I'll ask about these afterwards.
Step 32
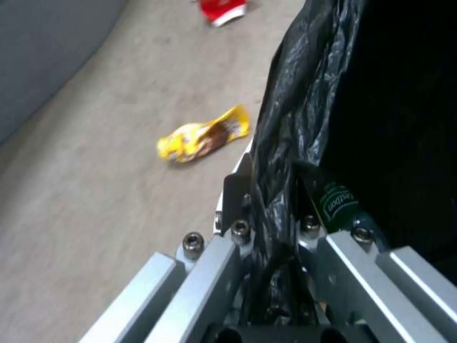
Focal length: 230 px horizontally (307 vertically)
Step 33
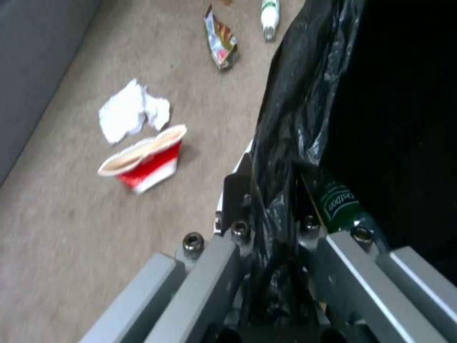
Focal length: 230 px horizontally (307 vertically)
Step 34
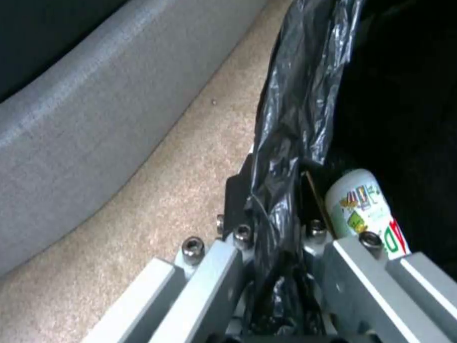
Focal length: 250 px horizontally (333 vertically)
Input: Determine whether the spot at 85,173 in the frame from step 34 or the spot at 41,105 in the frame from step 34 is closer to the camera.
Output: The spot at 41,105 in the frame from step 34
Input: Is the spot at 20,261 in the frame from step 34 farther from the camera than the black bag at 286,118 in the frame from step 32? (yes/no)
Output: Yes
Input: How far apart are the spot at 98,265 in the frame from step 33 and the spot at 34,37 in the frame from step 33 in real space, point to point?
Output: Roughly 46.9 centimeters
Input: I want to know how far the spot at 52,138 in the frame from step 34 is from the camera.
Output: Roughly 31.4 centimeters
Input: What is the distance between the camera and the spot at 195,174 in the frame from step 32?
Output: Roughly 46.4 centimeters
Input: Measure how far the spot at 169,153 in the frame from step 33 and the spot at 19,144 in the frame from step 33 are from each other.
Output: Roughly 38.0 centimeters
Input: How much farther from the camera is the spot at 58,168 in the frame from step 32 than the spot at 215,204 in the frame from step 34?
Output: 10.6 centimeters
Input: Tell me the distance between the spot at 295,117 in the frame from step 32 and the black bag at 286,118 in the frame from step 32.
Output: Roughly 0.4 centimeters
